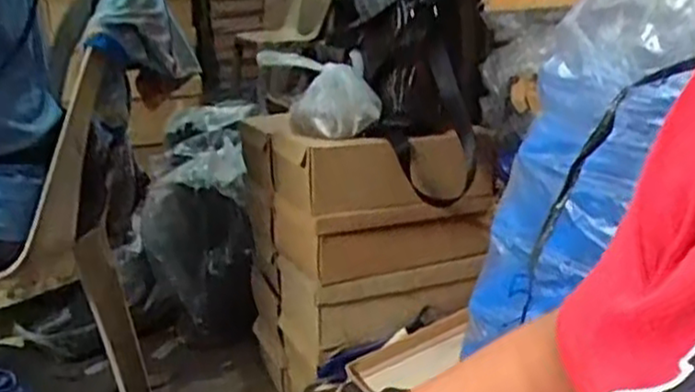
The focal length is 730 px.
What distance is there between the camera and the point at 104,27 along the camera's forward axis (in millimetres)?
875

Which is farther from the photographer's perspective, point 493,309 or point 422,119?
point 422,119

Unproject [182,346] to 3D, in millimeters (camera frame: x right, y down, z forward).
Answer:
(-334, 304, 1472)

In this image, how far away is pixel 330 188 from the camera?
1.038 metres

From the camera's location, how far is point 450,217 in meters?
1.136

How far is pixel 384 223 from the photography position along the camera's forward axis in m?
1.091

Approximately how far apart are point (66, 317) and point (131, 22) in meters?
0.781

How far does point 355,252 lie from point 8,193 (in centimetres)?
47.5

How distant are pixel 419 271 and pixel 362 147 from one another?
221 mm

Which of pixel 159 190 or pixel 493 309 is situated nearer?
pixel 493 309

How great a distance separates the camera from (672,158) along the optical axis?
236mm

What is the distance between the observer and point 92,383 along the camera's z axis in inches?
55.81

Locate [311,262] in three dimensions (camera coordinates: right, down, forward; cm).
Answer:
(-5.3, 9.8, 106.7)

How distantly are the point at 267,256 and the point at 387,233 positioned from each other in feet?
0.920

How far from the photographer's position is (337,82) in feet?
3.840

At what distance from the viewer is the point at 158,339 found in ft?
4.826

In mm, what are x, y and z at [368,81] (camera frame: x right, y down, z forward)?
(31, -173, 1098)

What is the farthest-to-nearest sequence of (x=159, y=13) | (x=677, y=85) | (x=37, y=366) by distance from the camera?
(x=37, y=366) > (x=159, y=13) > (x=677, y=85)

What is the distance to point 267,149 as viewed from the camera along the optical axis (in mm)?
1207

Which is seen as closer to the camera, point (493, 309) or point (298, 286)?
point (493, 309)

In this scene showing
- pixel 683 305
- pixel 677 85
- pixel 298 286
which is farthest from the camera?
pixel 298 286

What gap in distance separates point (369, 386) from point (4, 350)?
0.754 m

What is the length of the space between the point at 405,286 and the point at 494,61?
382 mm
